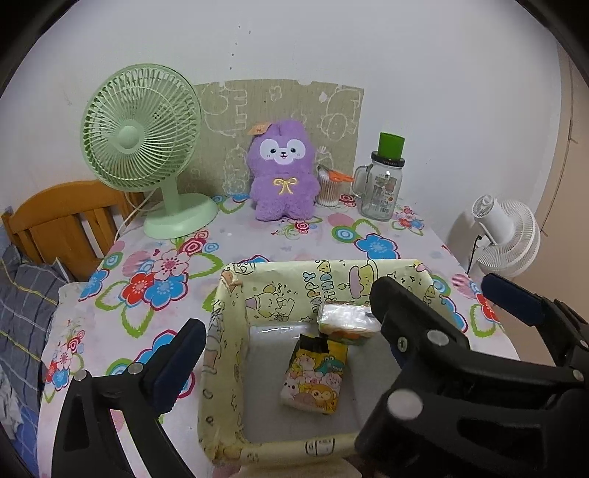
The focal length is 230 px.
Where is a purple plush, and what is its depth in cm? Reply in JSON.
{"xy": [285, 186], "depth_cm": 40.8}
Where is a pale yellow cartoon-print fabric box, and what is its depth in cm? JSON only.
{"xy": [250, 296], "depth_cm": 21.1}
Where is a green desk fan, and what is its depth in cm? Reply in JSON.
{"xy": [142, 120], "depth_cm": 21.3}
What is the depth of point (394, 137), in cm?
36.3
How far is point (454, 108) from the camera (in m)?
0.420
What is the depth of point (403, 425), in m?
0.029
